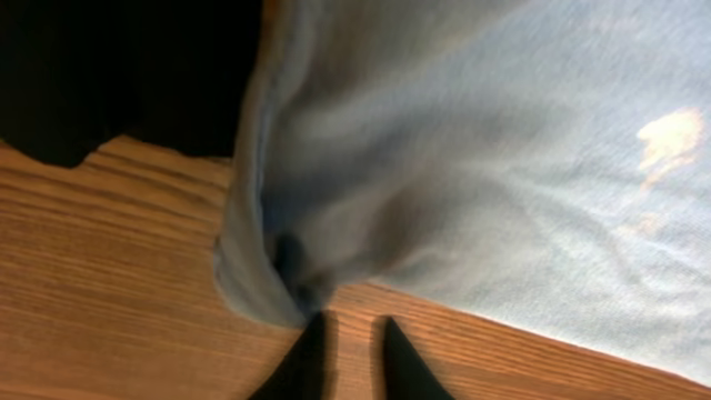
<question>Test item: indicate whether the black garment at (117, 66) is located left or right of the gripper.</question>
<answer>Left, I think.</answer>
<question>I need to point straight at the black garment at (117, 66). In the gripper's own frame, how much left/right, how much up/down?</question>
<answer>Move 48 mm left and 65 mm up.</answer>
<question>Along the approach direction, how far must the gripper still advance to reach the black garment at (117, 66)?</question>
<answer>It's 6 mm.</answer>
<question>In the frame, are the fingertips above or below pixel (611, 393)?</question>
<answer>In the frame, the fingertips are above pixel (611, 393).</answer>
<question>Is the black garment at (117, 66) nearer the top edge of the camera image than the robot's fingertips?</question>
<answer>Yes.</answer>
